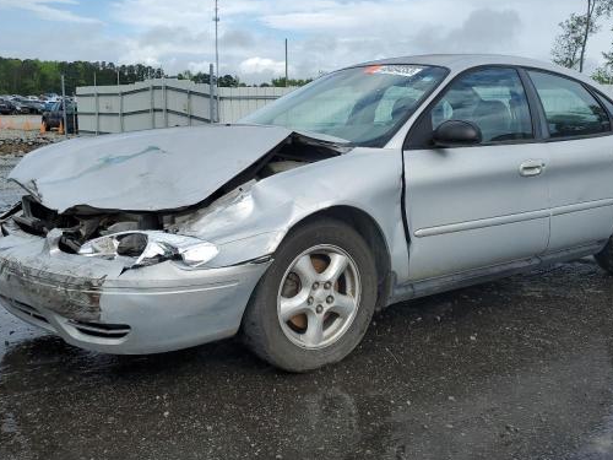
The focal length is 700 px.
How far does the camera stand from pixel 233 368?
11.3 ft

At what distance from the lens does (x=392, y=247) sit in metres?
3.53

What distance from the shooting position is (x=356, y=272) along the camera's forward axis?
3431mm

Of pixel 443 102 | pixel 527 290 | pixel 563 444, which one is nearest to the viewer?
pixel 563 444

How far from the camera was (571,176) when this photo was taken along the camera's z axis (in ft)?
14.4

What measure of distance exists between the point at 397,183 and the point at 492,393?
111cm

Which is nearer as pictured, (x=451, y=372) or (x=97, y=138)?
(x=451, y=372)

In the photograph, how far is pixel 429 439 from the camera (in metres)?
2.72

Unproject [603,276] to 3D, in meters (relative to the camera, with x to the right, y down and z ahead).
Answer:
(2.26, 0.35, 5.21)

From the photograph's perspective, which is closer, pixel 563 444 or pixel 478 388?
pixel 563 444

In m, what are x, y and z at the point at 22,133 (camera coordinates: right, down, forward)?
(-11.91, -4.08, 29.70)

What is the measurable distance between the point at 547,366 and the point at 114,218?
224cm

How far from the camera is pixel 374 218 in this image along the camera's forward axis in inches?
135

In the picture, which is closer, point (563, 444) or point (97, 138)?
point (563, 444)

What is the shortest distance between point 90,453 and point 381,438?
1109mm

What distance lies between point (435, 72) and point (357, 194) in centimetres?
114

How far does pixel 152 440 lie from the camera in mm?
2747

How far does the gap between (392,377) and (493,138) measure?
160cm

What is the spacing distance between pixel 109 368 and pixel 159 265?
0.88 meters

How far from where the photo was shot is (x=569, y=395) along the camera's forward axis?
123 inches

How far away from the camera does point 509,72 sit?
436 cm

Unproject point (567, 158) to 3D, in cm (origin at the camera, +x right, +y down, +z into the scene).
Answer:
(165, -45, 435)

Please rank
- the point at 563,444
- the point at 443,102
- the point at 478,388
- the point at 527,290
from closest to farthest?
the point at 563,444 → the point at 478,388 → the point at 443,102 → the point at 527,290
